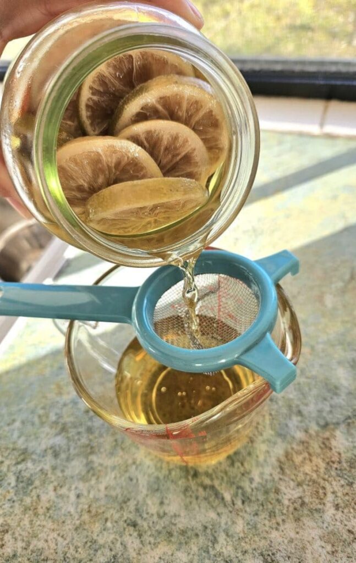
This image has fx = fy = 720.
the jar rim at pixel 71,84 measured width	0.08 m
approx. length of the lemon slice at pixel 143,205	0.05 m
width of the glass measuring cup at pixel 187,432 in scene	0.08 m
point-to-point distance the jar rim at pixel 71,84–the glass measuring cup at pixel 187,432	0.13 m
